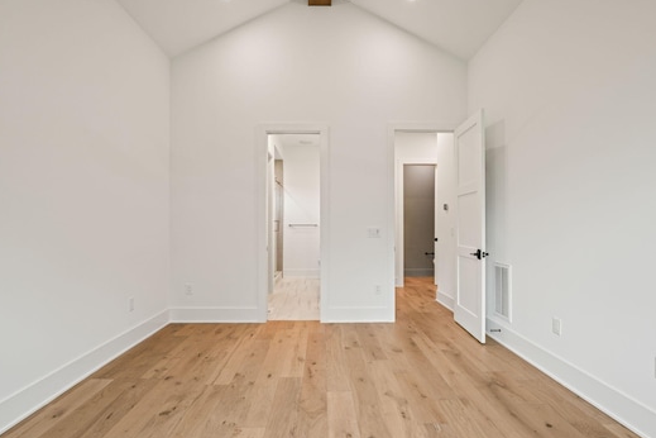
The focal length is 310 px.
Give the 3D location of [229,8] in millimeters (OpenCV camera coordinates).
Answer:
(-986, -2096, 3150)

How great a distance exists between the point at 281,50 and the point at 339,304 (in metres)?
2.85

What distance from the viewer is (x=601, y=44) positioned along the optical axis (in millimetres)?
1886

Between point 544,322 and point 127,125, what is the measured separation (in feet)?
12.1

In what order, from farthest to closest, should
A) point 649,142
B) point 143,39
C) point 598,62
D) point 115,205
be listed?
point 143,39, point 115,205, point 598,62, point 649,142

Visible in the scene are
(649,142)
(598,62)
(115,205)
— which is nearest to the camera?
(649,142)

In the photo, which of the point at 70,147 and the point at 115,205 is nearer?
the point at 70,147

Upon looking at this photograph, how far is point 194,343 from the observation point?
2.76m

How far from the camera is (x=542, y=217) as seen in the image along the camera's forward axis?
92.2 inches

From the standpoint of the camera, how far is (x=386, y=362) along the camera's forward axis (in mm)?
2394

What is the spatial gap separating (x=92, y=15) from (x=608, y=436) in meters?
4.11

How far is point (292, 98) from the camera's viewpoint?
3.44 m

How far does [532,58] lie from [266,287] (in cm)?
318

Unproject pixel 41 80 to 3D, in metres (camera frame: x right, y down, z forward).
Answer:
(-1.70, -0.82, 1.85)

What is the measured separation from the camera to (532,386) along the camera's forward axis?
6.70 ft

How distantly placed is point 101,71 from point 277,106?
1.57 meters

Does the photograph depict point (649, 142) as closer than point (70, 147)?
Yes

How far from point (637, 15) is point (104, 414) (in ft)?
11.8

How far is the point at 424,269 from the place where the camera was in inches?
254

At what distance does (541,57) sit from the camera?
2.41m

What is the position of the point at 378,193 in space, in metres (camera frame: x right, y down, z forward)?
(0.55, -0.28, 3.42)

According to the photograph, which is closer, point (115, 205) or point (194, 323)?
point (115, 205)

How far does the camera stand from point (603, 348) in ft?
5.96
